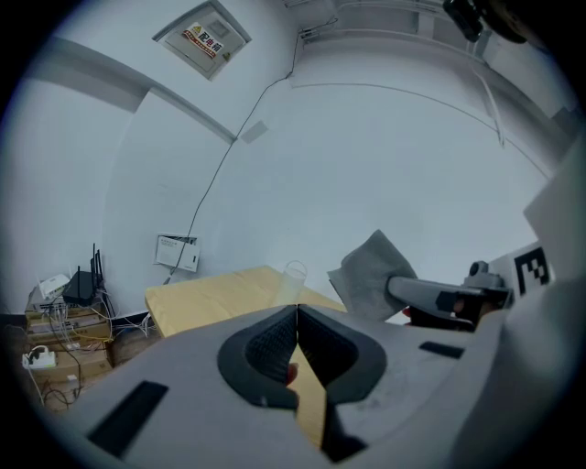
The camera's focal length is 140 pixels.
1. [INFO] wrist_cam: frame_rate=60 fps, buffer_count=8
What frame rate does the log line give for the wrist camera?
60 fps
2. Range to pixel (x=203, y=256) (cm)?
97.1 cm
3. Estimate the camera's range to the container located at (x=291, y=280). Give it in cm.
31.4 cm
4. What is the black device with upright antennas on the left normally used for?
It looks like a router, which is normally used to provide a network or internet connection.
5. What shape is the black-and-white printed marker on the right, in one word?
Square
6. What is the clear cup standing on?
The clear cup is standing on the yellowish table.
